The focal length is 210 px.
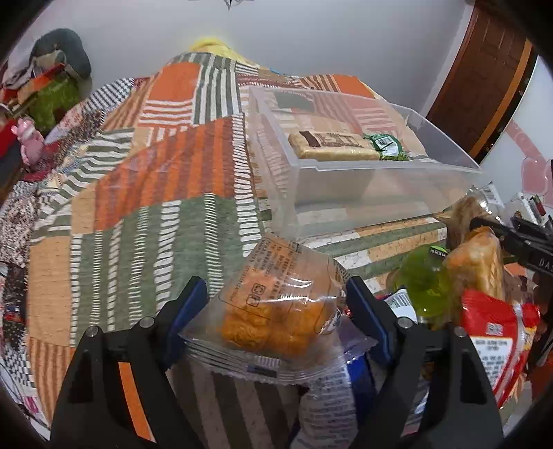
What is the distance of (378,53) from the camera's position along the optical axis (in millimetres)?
1133

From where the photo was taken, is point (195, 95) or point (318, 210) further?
point (195, 95)

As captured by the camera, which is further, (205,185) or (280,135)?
(205,185)

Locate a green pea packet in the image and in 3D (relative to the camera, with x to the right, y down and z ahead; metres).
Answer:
(386,146), at (0.147, -0.104, 0.248)

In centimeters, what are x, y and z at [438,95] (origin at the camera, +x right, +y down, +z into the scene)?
(161.9, -129.0, 136.6)

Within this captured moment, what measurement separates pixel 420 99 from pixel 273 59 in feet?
5.131

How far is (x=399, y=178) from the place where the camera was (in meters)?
0.133

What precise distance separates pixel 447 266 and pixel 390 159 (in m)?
0.191

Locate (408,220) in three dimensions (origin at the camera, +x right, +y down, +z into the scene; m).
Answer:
(0.133, -0.003, 0.187)

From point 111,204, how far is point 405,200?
29.2 cm

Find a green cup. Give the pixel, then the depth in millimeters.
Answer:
[424,286], 119 millimeters

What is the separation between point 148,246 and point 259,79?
0.476m

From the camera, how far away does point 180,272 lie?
5.17 inches

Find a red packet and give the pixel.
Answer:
(494, 345)

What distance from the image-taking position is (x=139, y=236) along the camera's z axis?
150 millimetres

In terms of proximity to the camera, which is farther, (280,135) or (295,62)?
(295,62)

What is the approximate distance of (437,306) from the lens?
0.110 meters

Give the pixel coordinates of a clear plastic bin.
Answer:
(363, 193)

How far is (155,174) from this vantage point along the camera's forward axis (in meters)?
0.193

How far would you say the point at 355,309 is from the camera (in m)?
0.089

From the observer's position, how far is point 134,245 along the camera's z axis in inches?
5.75

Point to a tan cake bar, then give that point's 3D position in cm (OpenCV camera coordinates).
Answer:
(332, 146), at (4.2, -5.9, 15.1)
